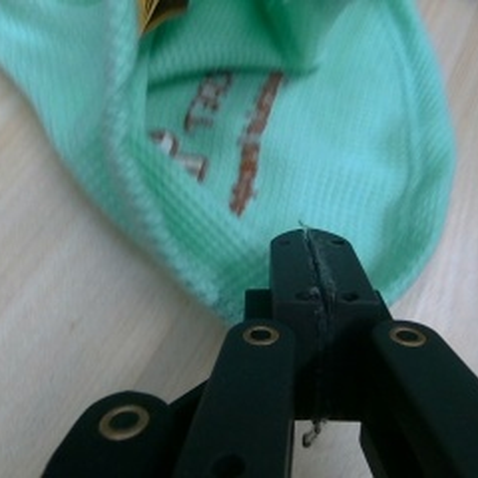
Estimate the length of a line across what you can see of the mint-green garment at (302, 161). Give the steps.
True size ≈ 12.3 cm
Endpoints: (64, 161), (453, 161)
Size in pixels = 453 - 64 = 389 px
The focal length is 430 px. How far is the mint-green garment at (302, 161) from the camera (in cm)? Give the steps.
Depth = focal length * true size / size in pixels = 430 * 12.3 / 389 = 13.6 cm
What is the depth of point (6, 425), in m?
0.104
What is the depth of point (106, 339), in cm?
11.4
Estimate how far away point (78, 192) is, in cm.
12.7
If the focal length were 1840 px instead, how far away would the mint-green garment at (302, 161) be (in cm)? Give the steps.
Depth = focal length * true size / size in pixels = 1840 * 12.3 / 389 = 58.2 cm
